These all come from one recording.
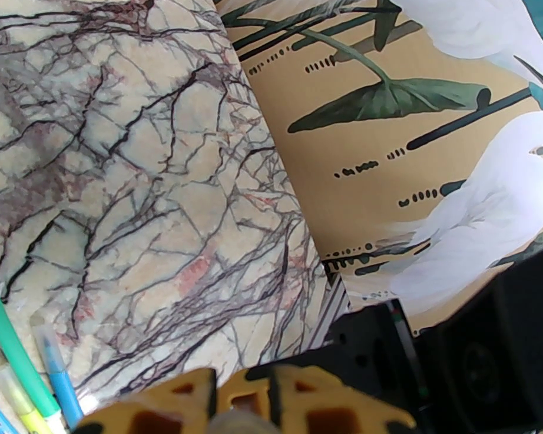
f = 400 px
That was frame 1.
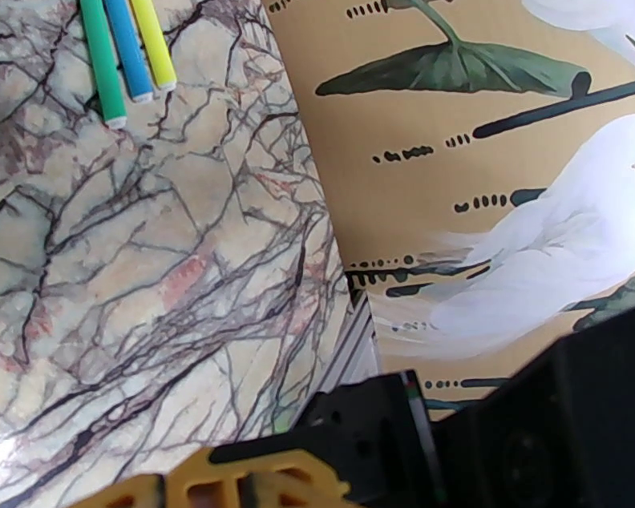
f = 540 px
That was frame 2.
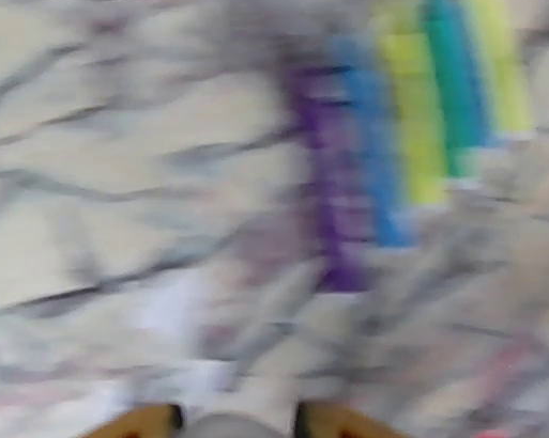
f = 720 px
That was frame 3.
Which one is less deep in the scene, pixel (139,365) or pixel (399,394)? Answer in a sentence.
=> It looks like pixel (139,365) is nearer.
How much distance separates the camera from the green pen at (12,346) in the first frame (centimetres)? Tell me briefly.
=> Maybe 19.9 centimetres.
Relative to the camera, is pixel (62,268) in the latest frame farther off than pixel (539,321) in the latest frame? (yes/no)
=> no
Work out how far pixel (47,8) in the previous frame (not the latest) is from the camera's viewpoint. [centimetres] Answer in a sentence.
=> It's roughly 28.8 centimetres from the lens.
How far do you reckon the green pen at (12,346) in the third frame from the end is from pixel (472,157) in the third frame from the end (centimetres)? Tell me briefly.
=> Straight line: 66.4 centimetres.
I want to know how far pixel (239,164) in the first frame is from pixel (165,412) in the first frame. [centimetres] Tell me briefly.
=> roughly 46.9 centimetres
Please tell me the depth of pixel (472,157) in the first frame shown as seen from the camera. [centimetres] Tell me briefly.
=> Roughly 59.3 centimetres from the viewpoint.
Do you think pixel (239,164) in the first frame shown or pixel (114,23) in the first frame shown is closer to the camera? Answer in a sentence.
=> Pixel (114,23) in the first frame shown is nearer the lens.
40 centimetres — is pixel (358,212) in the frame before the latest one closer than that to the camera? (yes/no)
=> no
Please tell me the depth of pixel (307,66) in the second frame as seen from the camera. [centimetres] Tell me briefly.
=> 66.6 centimetres or so.
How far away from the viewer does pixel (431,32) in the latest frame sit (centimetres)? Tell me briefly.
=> Roughly 40.2 centimetres from the viewpoint.
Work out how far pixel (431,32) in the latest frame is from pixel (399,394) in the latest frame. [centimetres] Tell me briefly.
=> 20.7 centimetres
